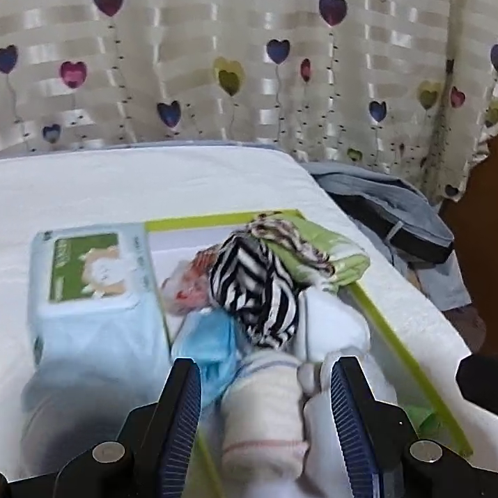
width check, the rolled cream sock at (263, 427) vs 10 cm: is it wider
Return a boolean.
False
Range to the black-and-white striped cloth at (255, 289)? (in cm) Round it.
28 cm.
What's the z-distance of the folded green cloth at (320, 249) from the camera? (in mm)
329 mm.
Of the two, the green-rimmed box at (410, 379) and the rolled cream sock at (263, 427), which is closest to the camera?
The rolled cream sock.
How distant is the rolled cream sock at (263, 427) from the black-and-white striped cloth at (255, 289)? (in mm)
93 mm.
